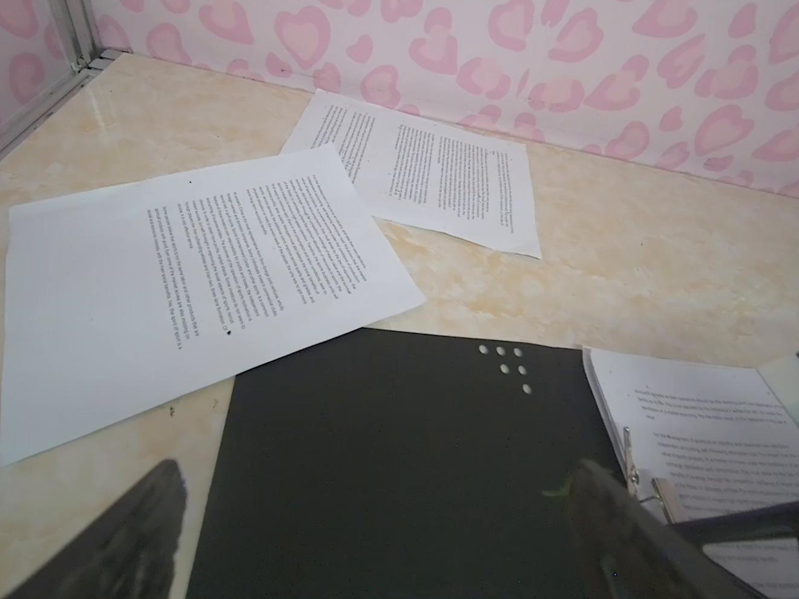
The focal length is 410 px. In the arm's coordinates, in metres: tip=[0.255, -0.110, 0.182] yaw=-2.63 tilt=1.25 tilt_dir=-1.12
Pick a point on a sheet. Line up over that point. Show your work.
Sheet: at (175, 278)
Spot straight below the gripper: (305, 596)
Error right in the picture ≈ -0.125 m
Error up in the picture ≈ 0.185 m
Picture right, in the arm's axes = (cos(yaw), sin(yaw)) = (cos(-2.63), sin(-2.63)) = (-0.872, -0.490)
Picture up, in the arm's axes = (-sin(yaw), cos(yaw)) = (0.490, -0.872)
Move = error right × picture right + error up × picture up = -0.125 × (-0.872, -0.490) + 0.185 × (0.490, -0.872) = (0.200, -0.100) m
Target = tip + move = (0.255, -0.110) + (0.200, -0.100) = (0.455, -0.210) m
Length of the move = √(0.200² + (-0.100)²) = 0.224 m
Already lined up (within 0.02 m)? 0.224 ≥ 0.02, so no
